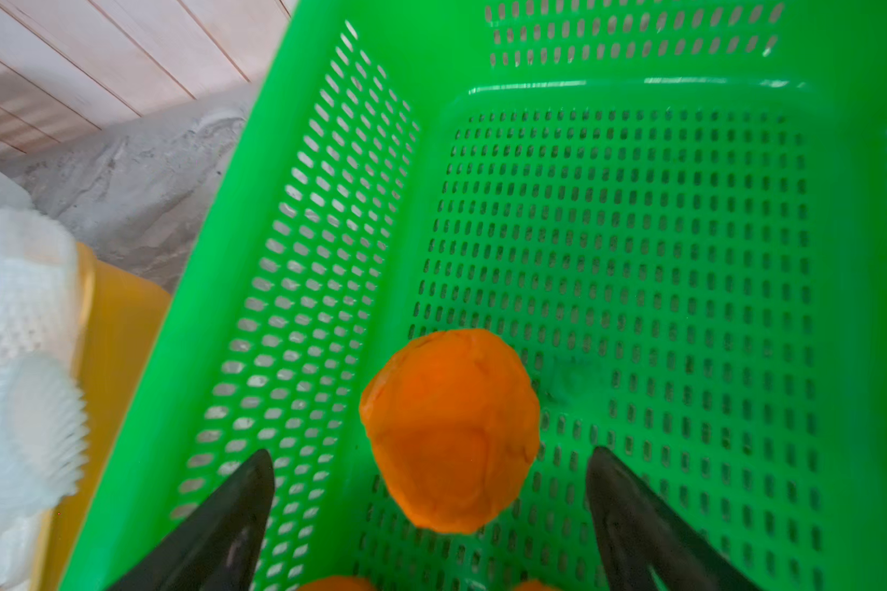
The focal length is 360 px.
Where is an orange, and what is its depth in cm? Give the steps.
Pixel: (449, 403)
Edges: (377, 463), (537, 398)
Span in pixels = sqrt((537 - 377)^2 + (463 - 398)^2) = 173 px
Actual span ≈ 5.7 cm
Distance = focal length * actual span / span in pixels = 360 * 5.7 / 173 = 11.9 cm
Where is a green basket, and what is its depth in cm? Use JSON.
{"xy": [632, 156], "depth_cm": 17.9}
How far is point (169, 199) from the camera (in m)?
0.300
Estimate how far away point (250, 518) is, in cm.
8.2
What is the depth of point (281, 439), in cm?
14.7
